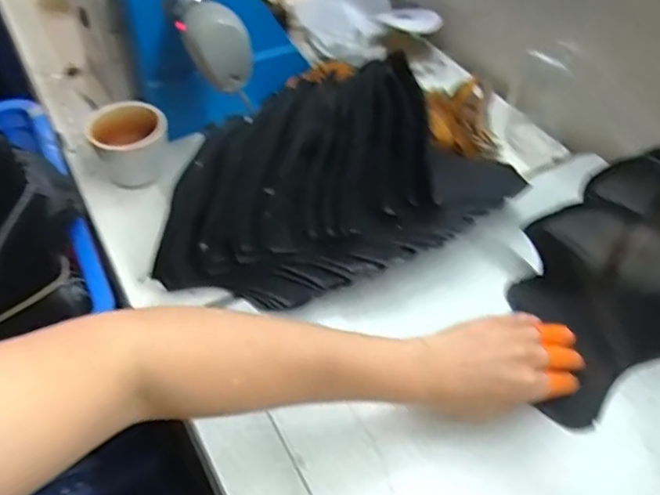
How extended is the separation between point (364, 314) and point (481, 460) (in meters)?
0.164

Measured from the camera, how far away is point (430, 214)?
563 millimetres

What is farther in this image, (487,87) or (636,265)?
(487,87)

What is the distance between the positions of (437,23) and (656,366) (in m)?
0.520

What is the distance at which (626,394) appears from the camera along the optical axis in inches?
19.78

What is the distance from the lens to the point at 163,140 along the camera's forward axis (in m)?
0.680

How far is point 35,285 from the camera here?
0.562 meters

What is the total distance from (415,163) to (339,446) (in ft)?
0.827

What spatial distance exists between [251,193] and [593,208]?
0.280 metres

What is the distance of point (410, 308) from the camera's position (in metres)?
0.576

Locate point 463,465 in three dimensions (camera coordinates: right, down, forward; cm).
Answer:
(10.4, 16.9, 46.8)

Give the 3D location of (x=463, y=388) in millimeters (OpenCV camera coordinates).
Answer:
(95, 100, 430)

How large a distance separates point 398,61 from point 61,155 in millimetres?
402

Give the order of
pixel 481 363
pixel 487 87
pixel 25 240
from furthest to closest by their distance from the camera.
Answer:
pixel 487 87 > pixel 25 240 > pixel 481 363

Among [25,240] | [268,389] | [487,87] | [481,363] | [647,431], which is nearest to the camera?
[268,389]

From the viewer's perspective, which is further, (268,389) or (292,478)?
(292,478)

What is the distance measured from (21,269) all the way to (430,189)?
1.260ft

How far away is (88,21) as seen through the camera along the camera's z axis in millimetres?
711

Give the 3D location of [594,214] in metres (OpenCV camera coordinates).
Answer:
(0.214, -0.026, 0.488)

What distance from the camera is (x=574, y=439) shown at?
18.76 inches

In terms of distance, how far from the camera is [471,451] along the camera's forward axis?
474 mm

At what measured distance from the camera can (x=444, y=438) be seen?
481mm

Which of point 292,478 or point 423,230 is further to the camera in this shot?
point 423,230
